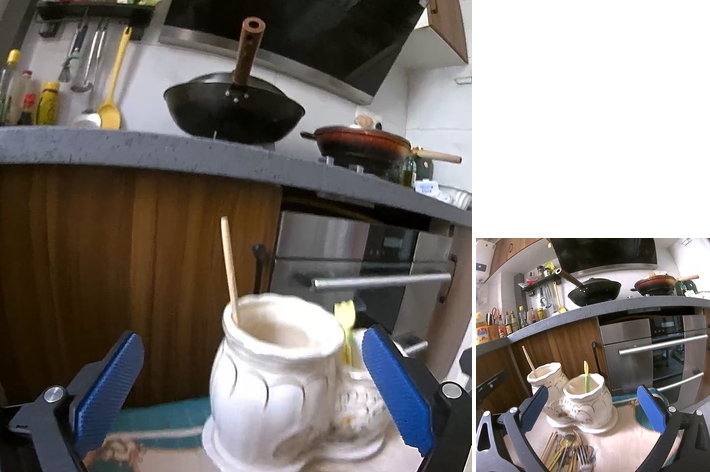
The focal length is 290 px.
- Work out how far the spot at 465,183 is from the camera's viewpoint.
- 96.5 cm
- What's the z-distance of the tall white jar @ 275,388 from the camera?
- 15.9 cm
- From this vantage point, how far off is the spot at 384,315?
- 61.4 cm
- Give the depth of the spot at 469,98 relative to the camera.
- 89.5 cm
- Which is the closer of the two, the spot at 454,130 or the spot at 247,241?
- The spot at 247,241
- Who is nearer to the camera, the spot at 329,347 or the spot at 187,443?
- The spot at 329,347
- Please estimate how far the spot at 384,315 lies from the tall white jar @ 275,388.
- 57.2 cm
